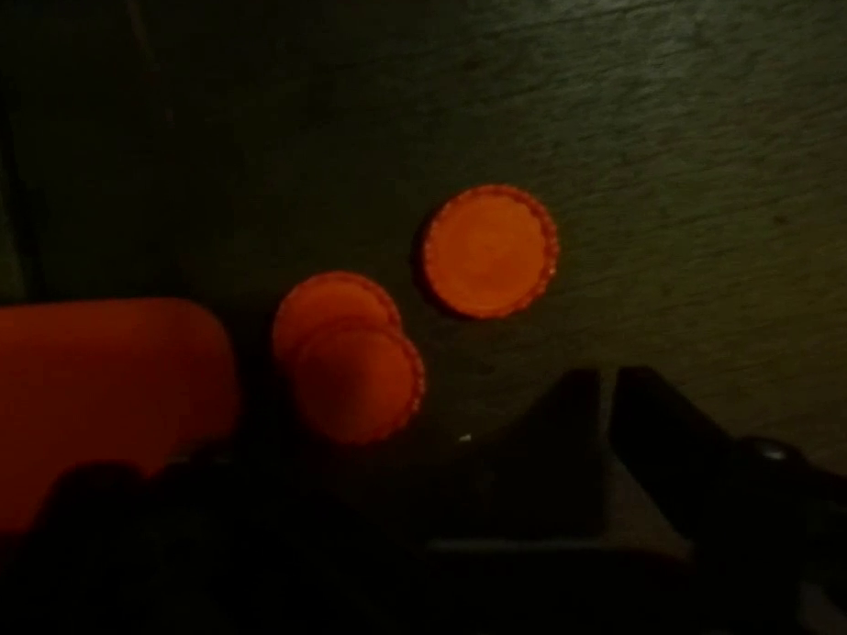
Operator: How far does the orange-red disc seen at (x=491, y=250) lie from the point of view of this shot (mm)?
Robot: Roughly 156 mm.
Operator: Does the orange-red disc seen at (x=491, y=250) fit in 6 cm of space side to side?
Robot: yes
